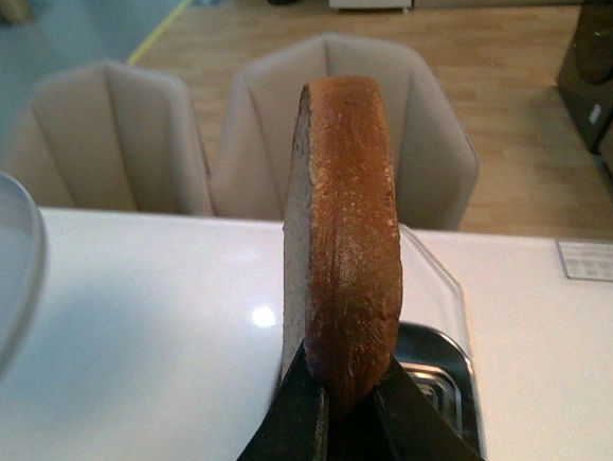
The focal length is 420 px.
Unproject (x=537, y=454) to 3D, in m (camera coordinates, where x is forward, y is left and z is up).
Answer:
(0.442, -0.247, -0.239)

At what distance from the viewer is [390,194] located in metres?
0.084

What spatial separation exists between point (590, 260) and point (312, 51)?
1.838 ft

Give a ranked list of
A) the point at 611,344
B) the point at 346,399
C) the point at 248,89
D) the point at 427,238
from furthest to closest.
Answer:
the point at 248,89 → the point at 427,238 → the point at 611,344 → the point at 346,399

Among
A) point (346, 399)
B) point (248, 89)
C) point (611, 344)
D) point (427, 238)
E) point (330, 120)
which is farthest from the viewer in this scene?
point (248, 89)

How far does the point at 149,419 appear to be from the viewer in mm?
500

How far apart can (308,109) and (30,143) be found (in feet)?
2.982

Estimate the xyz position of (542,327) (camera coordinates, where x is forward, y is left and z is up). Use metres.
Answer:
(0.542, -0.307, -0.127)

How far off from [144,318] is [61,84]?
514 mm

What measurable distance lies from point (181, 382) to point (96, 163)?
1.775ft

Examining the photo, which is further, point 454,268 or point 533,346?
point 454,268

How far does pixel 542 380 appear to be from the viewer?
496 millimetres

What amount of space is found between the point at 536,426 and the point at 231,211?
559mm

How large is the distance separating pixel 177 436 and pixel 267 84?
1.869 feet

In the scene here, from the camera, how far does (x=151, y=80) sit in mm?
761

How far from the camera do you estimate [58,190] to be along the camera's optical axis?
88.0 centimetres

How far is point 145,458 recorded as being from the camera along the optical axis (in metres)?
0.469

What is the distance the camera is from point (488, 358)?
1.697ft

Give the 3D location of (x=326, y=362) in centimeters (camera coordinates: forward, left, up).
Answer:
(7.4, -0.4, -2.3)

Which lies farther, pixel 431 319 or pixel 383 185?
pixel 431 319

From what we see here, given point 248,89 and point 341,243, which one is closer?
point 341,243

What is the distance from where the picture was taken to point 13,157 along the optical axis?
2.623ft

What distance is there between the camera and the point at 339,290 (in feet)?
0.245
